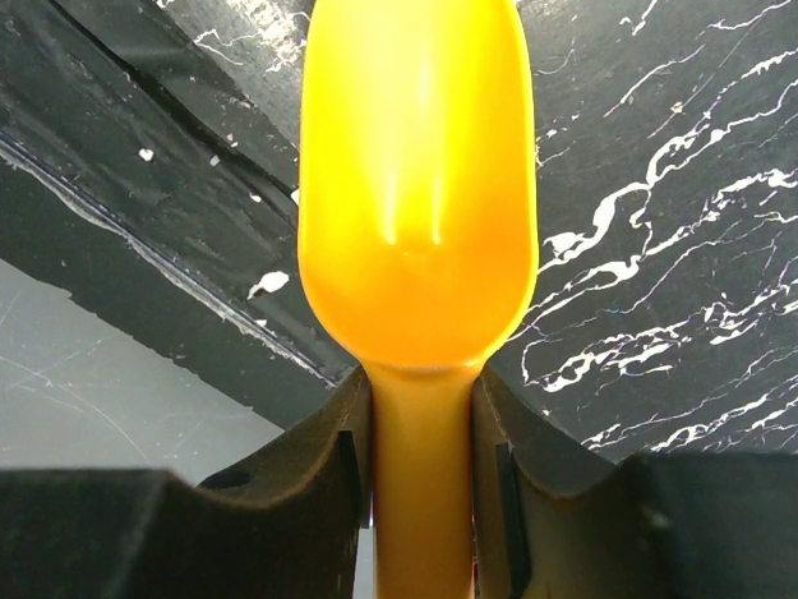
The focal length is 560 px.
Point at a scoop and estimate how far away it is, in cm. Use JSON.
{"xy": [416, 166], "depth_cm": 14.9}
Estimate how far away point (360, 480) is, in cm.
9.9
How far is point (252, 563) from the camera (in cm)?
4.9
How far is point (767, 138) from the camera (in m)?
0.300
